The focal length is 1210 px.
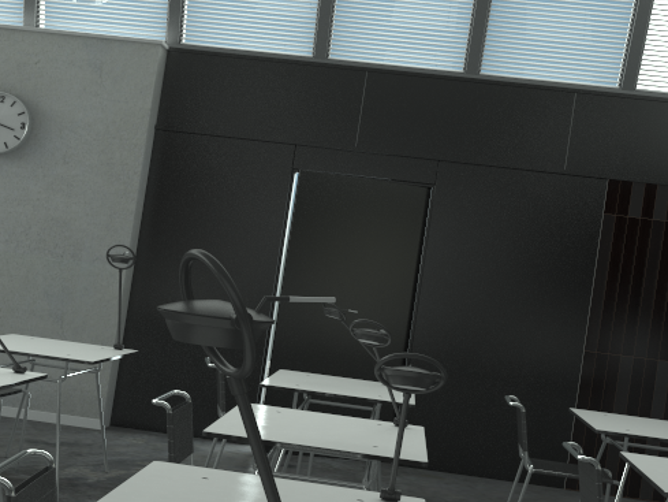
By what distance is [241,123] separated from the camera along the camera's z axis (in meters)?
7.94

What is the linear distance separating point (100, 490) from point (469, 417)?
110 inches

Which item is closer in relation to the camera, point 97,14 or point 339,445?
point 339,445

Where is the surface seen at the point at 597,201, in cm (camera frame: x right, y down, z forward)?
(167, -31, 780)

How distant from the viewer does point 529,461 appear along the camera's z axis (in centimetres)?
569

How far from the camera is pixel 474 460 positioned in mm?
7816

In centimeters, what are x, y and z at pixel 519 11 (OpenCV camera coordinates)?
(118, -152, 773)

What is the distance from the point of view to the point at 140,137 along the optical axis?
777 centimetres

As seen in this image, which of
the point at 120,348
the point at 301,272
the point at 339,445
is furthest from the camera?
the point at 301,272

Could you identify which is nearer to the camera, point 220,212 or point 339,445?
point 339,445

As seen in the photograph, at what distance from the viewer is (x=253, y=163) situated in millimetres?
7939

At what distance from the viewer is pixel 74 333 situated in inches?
305

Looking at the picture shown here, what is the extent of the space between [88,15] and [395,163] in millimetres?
2288

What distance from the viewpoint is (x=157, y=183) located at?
7973 millimetres

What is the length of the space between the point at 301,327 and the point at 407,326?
718 mm

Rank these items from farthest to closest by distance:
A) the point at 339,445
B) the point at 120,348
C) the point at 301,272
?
the point at 301,272, the point at 120,348, the point at 339,445

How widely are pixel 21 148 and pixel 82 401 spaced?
5.55ft

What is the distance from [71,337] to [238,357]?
3.57 feet

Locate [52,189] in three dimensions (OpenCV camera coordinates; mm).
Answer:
(-1830, -400, 7794)

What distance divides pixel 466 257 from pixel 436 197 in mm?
432

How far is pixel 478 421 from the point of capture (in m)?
7.82

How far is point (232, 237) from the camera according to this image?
793 centimetres
